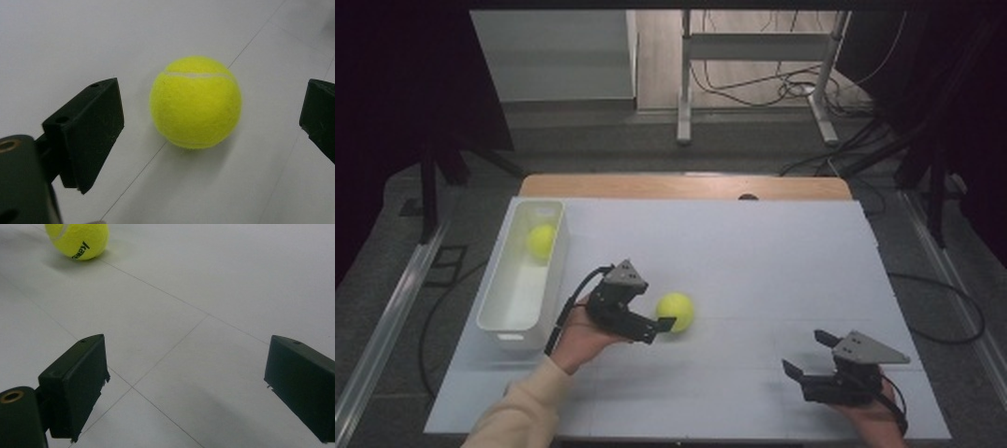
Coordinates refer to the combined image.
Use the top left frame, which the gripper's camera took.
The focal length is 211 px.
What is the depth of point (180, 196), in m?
0.153
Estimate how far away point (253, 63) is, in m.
0.228
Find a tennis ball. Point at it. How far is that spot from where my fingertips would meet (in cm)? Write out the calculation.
Where the fingertips would meet: at (207, 98), depth ≈ 10.8 cm
Tennis ball: at (196, 103), depth ≈ 12.6 cm
Forward = object depth − fingertip depth = 12.6 − 10.8 = 1.8 cm
Right of the fingertips ≈ -0.6 cm
Down from the fingertips ≈ 0.2 cm
Straight-line distance = √(forward² + right² + down²) = √(1.8² + (-0.6)² + 0.2²) = 1.9 cm
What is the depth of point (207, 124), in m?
0.129
